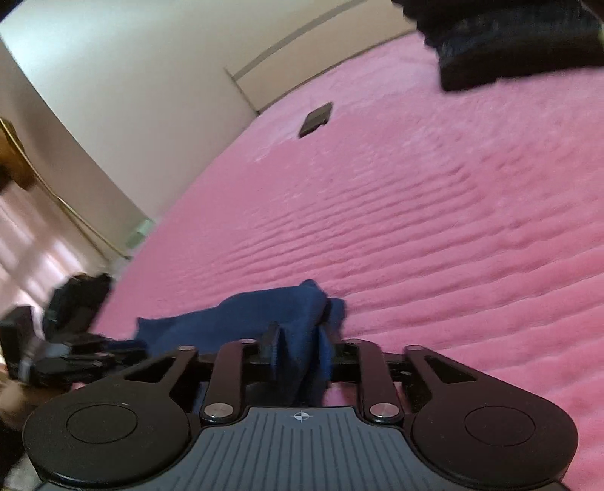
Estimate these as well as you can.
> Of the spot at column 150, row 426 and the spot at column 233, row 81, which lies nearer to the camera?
It's the spot at column 150, row 426.
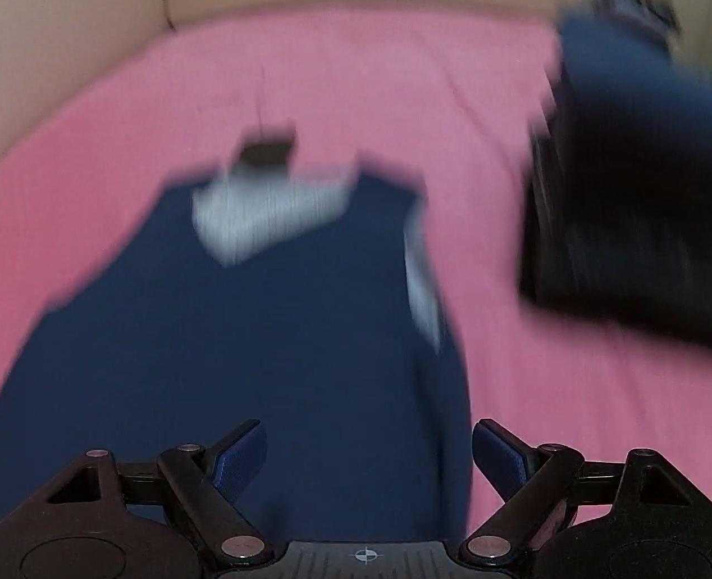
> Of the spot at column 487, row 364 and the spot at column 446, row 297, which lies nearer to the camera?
It's the spot at column 487, row 364.
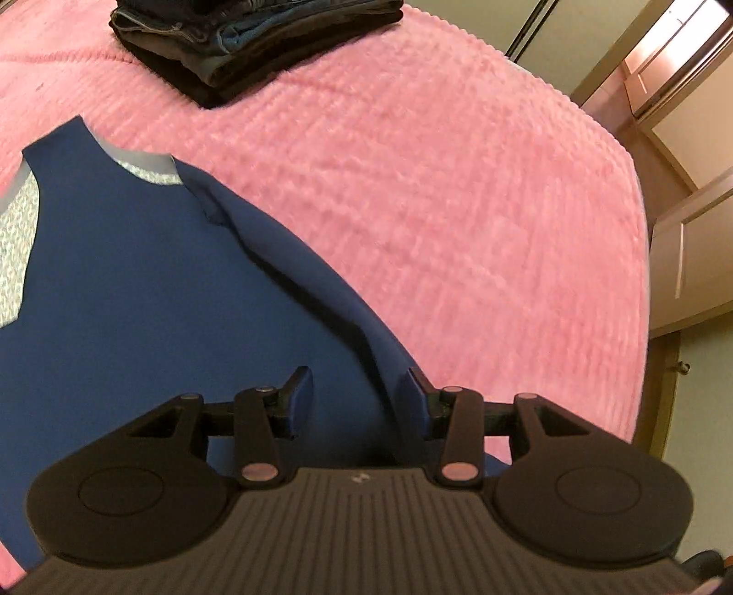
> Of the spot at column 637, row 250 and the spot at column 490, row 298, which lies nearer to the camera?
It's the spot at column 490, row 298.
